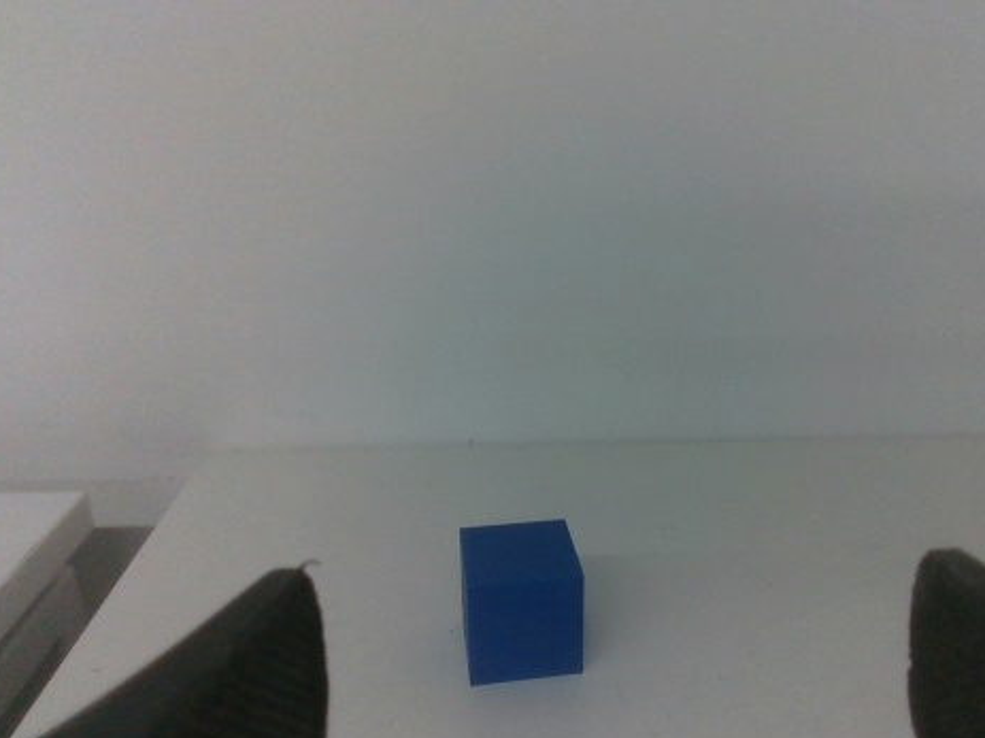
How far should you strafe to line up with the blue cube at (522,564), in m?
It's 0.031 metres to the left.
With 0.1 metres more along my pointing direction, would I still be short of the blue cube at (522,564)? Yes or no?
Yes.
